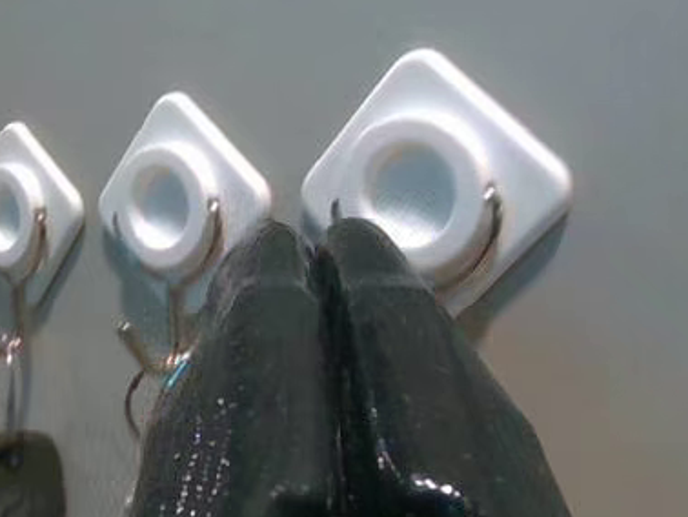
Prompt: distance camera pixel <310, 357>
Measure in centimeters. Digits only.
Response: 6.8

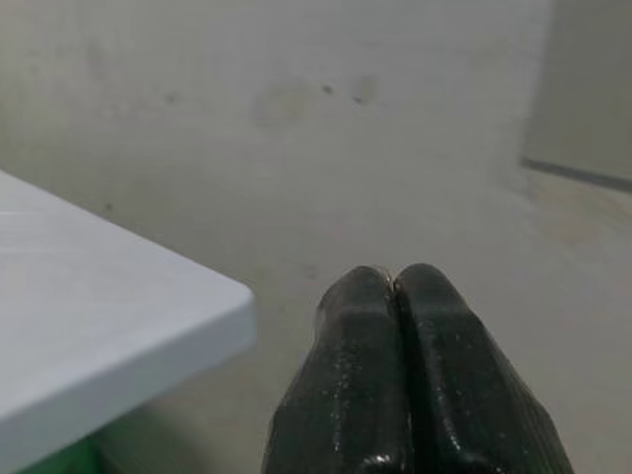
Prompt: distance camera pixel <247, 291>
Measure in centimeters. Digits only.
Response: 41.9

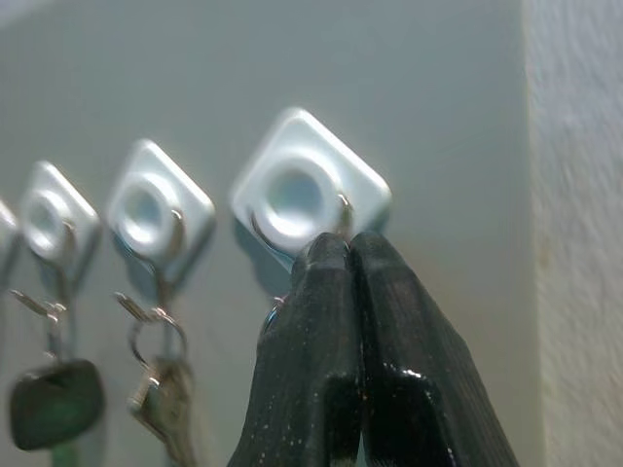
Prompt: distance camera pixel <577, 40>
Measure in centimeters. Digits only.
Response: 8.5

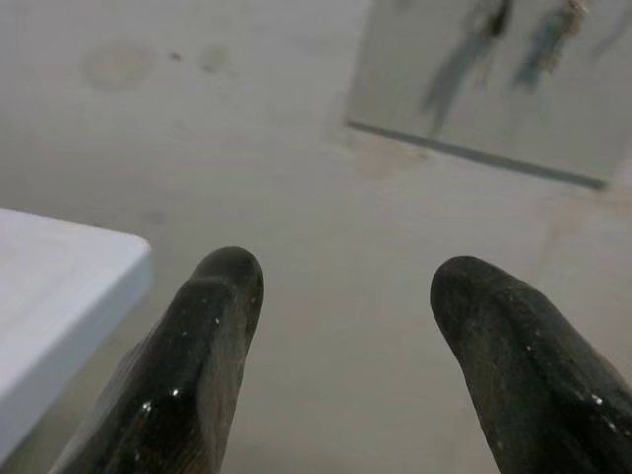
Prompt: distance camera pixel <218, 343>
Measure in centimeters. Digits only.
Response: 6.5

